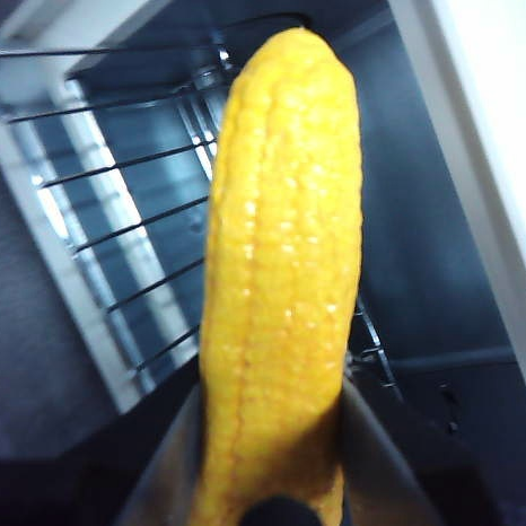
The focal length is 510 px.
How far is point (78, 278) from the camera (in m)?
0.230
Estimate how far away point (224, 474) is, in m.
0.104
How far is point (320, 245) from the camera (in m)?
0.098
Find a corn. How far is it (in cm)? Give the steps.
Location: (283, 226)
Edge pixels: (205, 282), (356, 293)
Apparent size = √((356 − 205)² + (293 − 282)²) = 151 px
True size ≈ 3.1 cm
Distance = focal length × true size ÷ apparent size = 510 × 3.1 ÷ 151 = 10.5 cm
